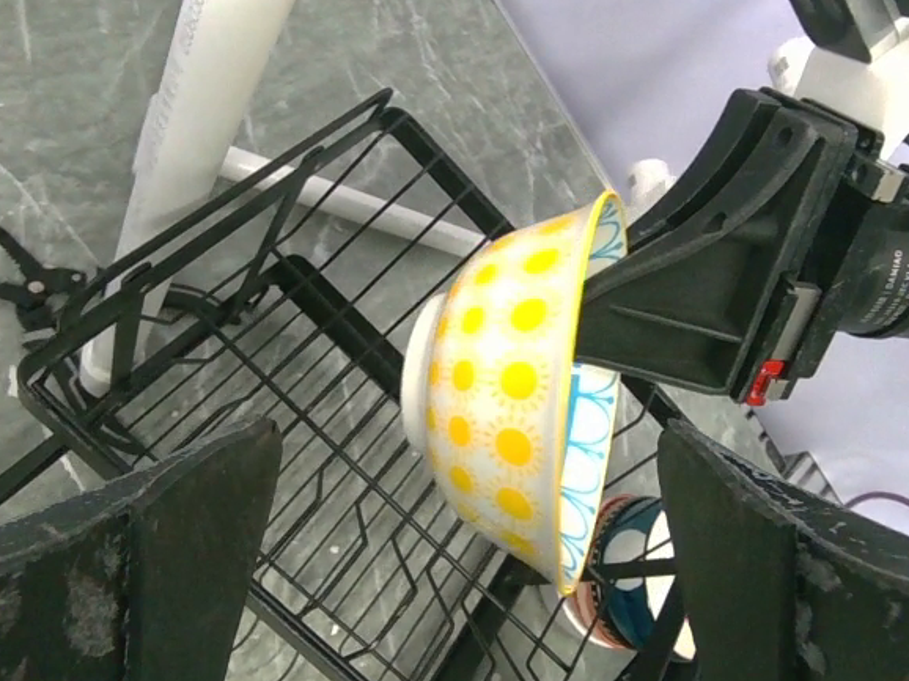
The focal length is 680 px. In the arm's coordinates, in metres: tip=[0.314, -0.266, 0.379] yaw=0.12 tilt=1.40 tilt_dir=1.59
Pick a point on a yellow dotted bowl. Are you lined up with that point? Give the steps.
Yellow dotted bowl: at (507, 408)
Going straight down, the gripper lands at: (184, 601)
Gap right in the image ≈ 0.019 m
Gap up in the image ≈ 0.014 m
Image right, in the arm's axes = (cos(yaw), sin(yaw)) = (cos(0.12), sin(0.12)) = (0.993, 0.120)
Image up, in the arm's axes = (-sin(yaw), cos(yaw)) = (-0.120, 0.993)
Move = gap right · image right + gap up · image up = 0.019 · (0.993, 0.120) + 0.014 · (-0.120, 0.993) = (0.017, 0.016) m
New position = tip + move = (0.314, -0.266) + (0.017, 0.016) = (0.331, -0.250) m
Length of the move = √(0.017² + 0.016²) = 0.023 m
Lined up (within 0.02 m)? 0.023 ≥ 0.02, so no
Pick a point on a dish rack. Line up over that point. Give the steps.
Dish rack: at (390, 606)
Going straight down, the gripper lands at: (184, 601)
Gap right in the image ≈ 0.140 m
Gap up in the image ≈ 0.008 m
Image right, in the arm's axes = (cos(yaw), sin(yaw)) = (cos(0.12), sin(0.12)) = (0.993, 0.120)
Image up, in the arm's axes = (-sin(yaw), cos(yaw)) = (-0.120, 0.993)
Move = gap right · image right + gap up · image up = 0.140 · (0.993, 0.120) + 0.008 · (-0.120, 0.993) = (0.138, 0.025) m
New position = tip + move = (0.314, -0.266) + (0.138, 0.025) = (0.452, -0.241) m
Length of the move = √(0.138² + 0.025²) = 0.140 m
Lined up before moving (within 0.02 m)? 0.140 ≥ 0.02, so no
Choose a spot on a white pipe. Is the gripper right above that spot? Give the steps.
White pipe: at (345, 203)
Going straight down, the gripper lands at: (184, 601)
Gap right in the image ≈ 0.054 m
Gap up in the image ≈ 0.311 m
Image right, in the arm's axes = (cos(yaw), sin(yaw)) = (cos(0.12), sin(0.12)) = (0.993, 0.120)
Image up, in the arm's axes = (-sin(yaw), cos(yaw)) = (-0.120, 0.993)
Move = gap right · image right + gap up · image up = 0.054 · (0.993, 0.120) + 0.311 · (-0.120, 0.993) = (0.016, 0.315) m
New position = tip + move = (0.314, -0.266) + (0.016, 0.315) = (0.330, 0.049) m
Length of the move = √(0.016² + 0.315²) = 0.315 m
Lined up (within 0.02 m)? 0.315 ≥ 0.02, so no
